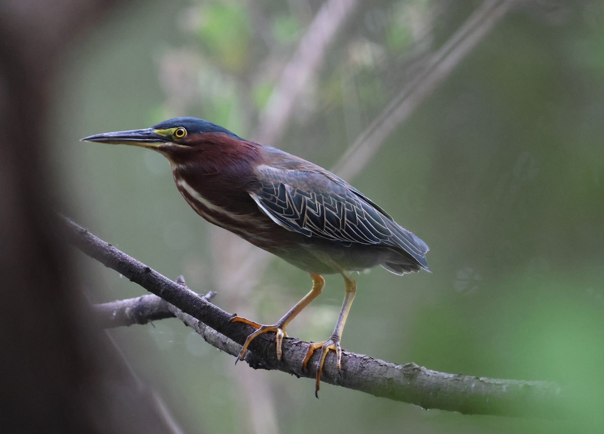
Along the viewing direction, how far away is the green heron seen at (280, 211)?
29.5 inches
